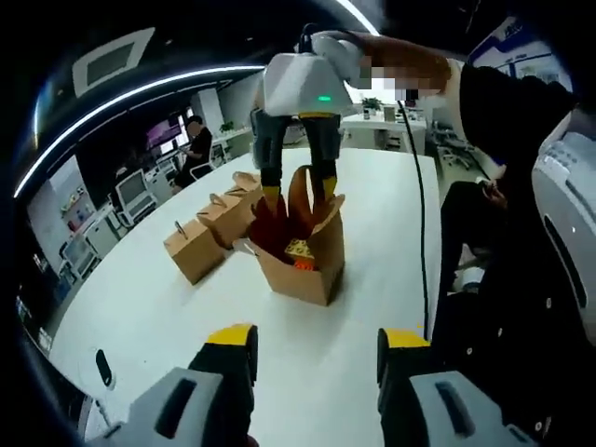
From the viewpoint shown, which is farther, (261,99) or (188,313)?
(188,313)

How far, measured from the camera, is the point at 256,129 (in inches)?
6.94

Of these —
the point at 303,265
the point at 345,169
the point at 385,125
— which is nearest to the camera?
the point at 303,265

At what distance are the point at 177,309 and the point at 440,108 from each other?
4.845 m

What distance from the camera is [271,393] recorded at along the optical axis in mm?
187

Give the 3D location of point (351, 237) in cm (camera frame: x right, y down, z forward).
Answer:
(7.8, -0.6, 39.3)

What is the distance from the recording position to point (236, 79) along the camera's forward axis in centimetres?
404.3

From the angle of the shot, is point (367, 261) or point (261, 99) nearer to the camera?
point (261, 99)

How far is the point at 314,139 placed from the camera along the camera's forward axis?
207 millimetres

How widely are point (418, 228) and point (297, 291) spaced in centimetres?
28.6

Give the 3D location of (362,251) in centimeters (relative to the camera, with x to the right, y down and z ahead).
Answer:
(9.2, 2.2, 35.6)

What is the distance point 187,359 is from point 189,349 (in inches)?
0.76

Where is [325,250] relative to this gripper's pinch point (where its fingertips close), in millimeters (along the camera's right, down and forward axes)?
(18, -38, 116)

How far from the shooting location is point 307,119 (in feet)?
0.616

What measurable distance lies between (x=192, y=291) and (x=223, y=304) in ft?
0.308

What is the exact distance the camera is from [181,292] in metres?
0.337

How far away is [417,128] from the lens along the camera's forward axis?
1.623 m

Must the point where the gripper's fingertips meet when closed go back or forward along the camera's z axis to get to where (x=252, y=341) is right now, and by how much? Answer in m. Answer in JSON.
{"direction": "back", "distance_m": 0.030}

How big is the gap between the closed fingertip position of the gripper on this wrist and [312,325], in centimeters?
15.3

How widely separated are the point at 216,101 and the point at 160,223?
20.360ft

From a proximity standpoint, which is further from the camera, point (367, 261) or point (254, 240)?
point (367, 261)

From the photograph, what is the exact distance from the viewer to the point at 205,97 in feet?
13.419

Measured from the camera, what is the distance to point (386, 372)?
0.071 metres

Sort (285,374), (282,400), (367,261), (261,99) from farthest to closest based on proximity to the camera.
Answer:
(367,261) → (285,374) → (282,400) → (261,99)

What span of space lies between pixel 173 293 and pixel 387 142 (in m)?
3.905

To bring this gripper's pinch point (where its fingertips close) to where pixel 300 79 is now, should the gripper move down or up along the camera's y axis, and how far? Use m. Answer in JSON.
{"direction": "up", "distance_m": 0.172}

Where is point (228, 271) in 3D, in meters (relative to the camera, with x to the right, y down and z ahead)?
(-0.170, 0.063, 0.368)
